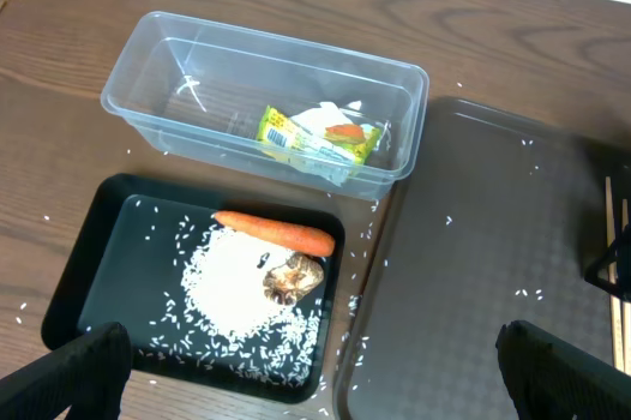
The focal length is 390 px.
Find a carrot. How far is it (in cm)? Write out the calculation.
Location: (305, 239)
Opposite edges: (219, 222), (333, 246)
Size in the image = √((333 − 219)² + (246 − 222)²) = 116 px
Physical size ≈ 12.8 cm
Distance from the camera = focal length × physical size ÷ size in the image = 390 × 12.8 ÷ 116 = 43.0 cm
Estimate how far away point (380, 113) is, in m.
0.475
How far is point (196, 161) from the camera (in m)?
0.469
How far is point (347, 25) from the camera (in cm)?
54.4
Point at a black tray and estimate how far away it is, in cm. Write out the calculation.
Location: (120, 271)
Opposite edges: (70, 255), (330, 313)
Size in the image = √((330 − 70)² + (313 − 255)²) = 266 px
Physical size ≈ 27.6 cm
Distance from the camera = focal length × physical size ÷ size in the image = 390 × 27.6 ÷ 266 = 40.5 cm
